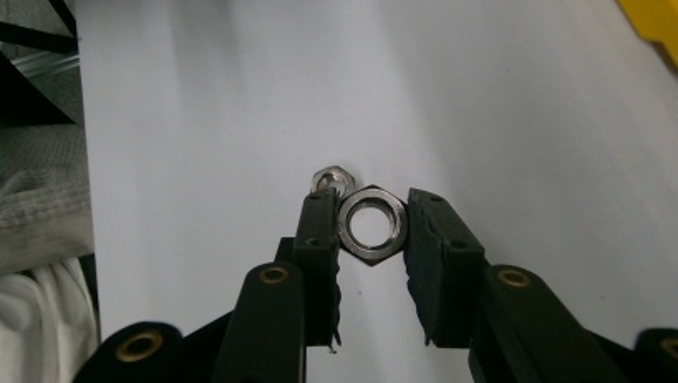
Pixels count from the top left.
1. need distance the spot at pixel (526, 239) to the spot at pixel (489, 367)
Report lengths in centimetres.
Looks like 11.3 centimetres.
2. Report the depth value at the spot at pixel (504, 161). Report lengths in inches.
6.9 inches from the camera.
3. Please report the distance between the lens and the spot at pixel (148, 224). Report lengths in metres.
The camera is 0.192 metres from the spot at pixel (148, 224).
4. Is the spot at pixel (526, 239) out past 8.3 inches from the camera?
no
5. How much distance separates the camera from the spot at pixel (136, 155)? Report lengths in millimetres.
Somewhere near 206 millimetres.
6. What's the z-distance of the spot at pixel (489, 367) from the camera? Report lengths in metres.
About 0.067 metres.
